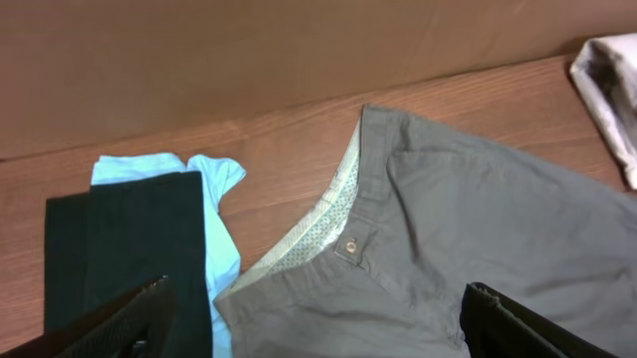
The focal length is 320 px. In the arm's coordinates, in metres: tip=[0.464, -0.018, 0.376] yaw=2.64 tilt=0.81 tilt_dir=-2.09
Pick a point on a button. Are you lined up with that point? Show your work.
Button: at (350, 247)
Spot straight below the gripper: (314, 297)
Gap right in the picture ≈ 0.052 m
Gap up in the picture ≈ 0.070 m
Picture right, in the arm's axes = (cos(yaw), sin(yaw)) = (cos(2.64), sin(2.64)) = (-0.877, 0.481)
Picture up, in the arm's axes = (-sin(yaw), cos(yaw)) = (-0.481, -0.877)
Move = gap right × picture right + gap up × picture up = 0.052 × (-0.877, 0.481) + 0.070 × (-0.481, -0.877) = (-0.079, -0.036) m
Goal = tip + move = (0.464, -0.018) + (-0.079, -0.036) = (0.385, -0.054) m
Length of the move = √((-0.079)² + (-0.036)²) = 0.087 m
Lined up (within 0.02 m)? 0.087 ≥ 0.02, so no
